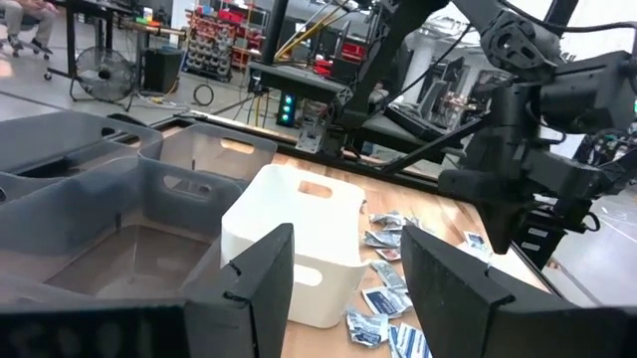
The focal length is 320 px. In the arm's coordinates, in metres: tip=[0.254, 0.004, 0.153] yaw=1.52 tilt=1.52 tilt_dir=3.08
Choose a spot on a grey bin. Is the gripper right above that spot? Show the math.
Grey bin: pixel (120, 189)
Spot straight below the gripper: below the image
Offset right in the image ≈ -0.217 m
Offset up in the image ≈ 0.248 m
Image right, in the arm's axes = (cos(yaw), sin(yaw)) = (cos(1.52), sin(1.52)) = (0.051, 0.999)
Image up, in the arm's axes = (-sin(yaw), cos(yaw)) = (-0.999, 0.051)
Move = offset right × image right + offset up × image up = -0.217 × (0.051, 0.999) + 0.248 × (-0.999, 0.051) = (-0.259, -0.204) m
Target = tip + move = (0.254, 0.004) + (-0.259, -0.204) = (-0.005, -0.200) m
Length of the move = √((-0.259)² + (-0.204)²) = 0.330 m
Lined up (within 0.02 m)? 0.330 ≥ 0.02, so no
